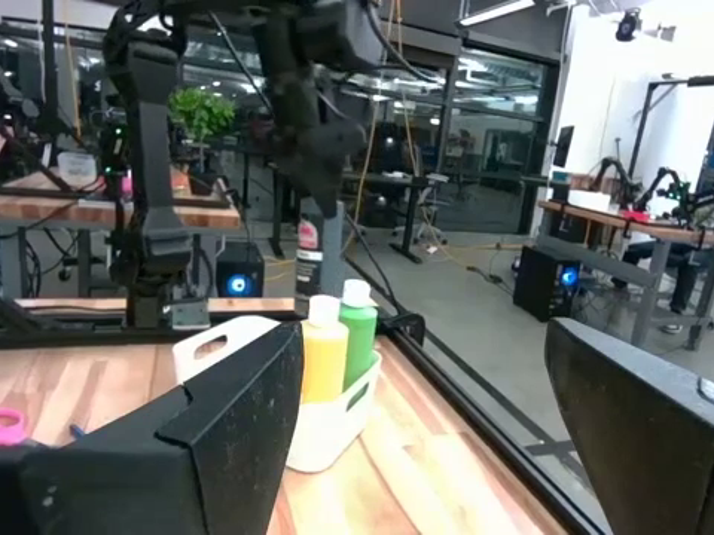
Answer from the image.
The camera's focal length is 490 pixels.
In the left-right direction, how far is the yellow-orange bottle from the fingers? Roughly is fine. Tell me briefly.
Should be 0.07 m to the left.
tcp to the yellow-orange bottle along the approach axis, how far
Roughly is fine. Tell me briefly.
About 0.29 m, forward only.
